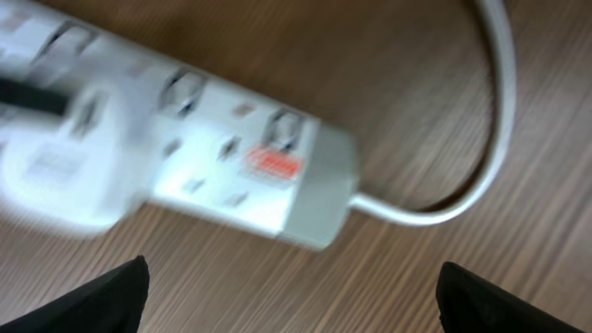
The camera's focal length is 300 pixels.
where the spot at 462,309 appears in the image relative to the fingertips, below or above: below
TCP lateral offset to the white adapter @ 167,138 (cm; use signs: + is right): -5.7
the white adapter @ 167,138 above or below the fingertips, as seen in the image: above
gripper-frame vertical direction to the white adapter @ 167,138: up
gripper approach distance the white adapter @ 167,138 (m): 0.057
